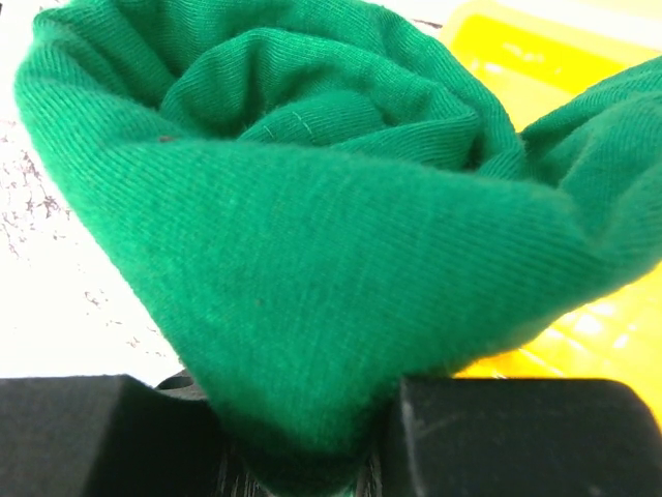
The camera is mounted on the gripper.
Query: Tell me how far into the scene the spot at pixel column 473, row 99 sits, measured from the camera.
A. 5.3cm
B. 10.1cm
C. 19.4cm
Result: B. 10.1cm
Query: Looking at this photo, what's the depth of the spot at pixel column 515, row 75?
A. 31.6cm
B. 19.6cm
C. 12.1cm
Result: A. 31.6cm
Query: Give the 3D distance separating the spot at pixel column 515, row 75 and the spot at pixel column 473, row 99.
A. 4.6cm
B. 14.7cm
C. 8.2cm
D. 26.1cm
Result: D. 26.1cm
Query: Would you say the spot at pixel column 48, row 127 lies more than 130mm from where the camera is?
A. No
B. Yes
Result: A. No
